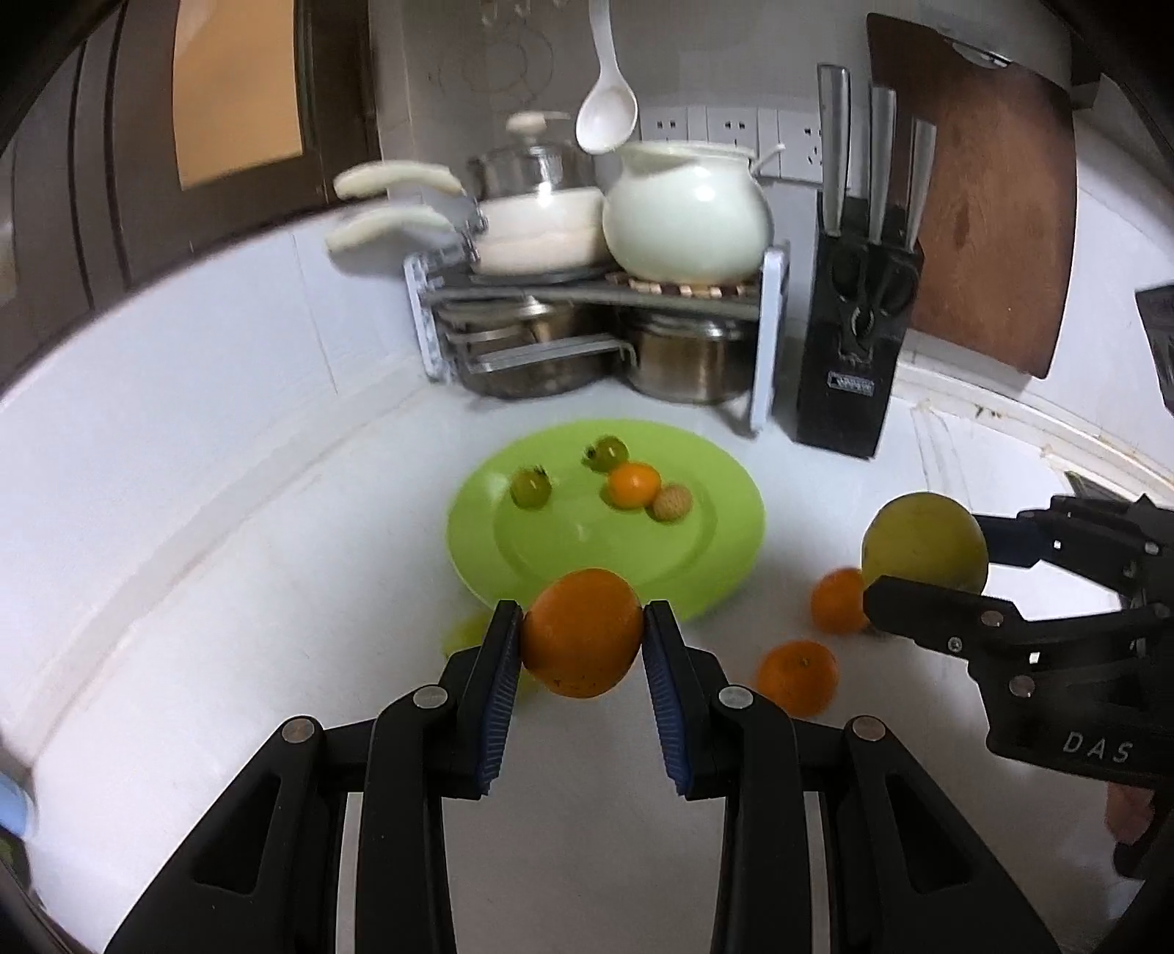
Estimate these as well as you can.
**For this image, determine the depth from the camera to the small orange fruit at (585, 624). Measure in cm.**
10.6cm

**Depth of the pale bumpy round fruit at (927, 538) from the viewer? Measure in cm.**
11.3cm

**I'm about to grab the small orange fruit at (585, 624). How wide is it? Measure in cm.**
2.9cm

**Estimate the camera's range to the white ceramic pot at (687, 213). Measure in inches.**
11.6in

